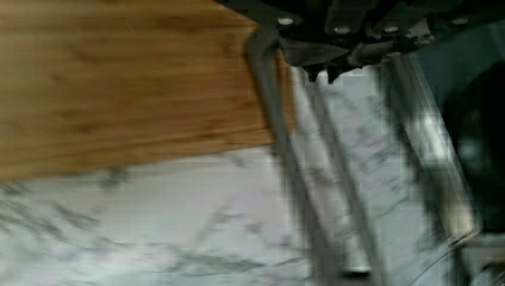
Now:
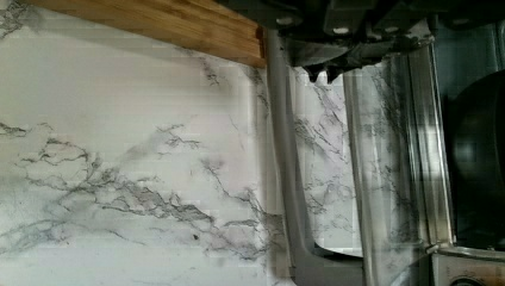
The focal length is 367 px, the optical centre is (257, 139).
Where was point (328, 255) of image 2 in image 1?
[348, 275]
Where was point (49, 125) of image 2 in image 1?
[146, 235]
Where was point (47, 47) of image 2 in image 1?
[133, 187]
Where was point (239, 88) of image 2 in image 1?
[263, 164]
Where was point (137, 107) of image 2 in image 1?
[195, 204]
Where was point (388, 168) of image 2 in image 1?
[408, 181]
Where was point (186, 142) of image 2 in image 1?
[233, 217]
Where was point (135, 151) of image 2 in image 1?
[200, 234]
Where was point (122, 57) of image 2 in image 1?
[177, 175]
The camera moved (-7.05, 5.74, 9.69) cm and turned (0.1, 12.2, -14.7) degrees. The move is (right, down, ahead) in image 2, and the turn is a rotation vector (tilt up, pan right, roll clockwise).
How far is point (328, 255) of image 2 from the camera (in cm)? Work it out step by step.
Match in image 1: (348, 275)
Lens distortion: small
With the camera's turn undone = (348, 275) rotated by (-0.1, -12.2, 14.7) degrees = (232, 282)
Parallax in x = 232 - 328 = -96 px
Pixels from centre = 232 - 257 = -25 px
Depth = (focal length * move right - pixels from centre * move ahead) / parallax = (367 * (-7.05) - (-25) * 9.69) / (-96) = (-2587.35 - (-242.25)) / (-96) = -2345.1 / (-96) = 24.4 cm
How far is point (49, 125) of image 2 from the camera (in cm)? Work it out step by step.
Match in image 1: (146, 235)
Lens distortion: small
With the camera's turn undone = (146, 235) rotated by (-0.1, -12.2, 14.7) degrees = (30, 200)
Parallax in y = 200 - 125 = 75 px
Pixels from centre = 200 - 139 = 61 px
Depth = (focal length * move down - pixels from centre * move ahead) / parallax = (367 * 5.74 - 61 * 9.69) / 75 = (2106.58 - 591.09) / 75 = 1515.49 / 75 = 20.2 cm
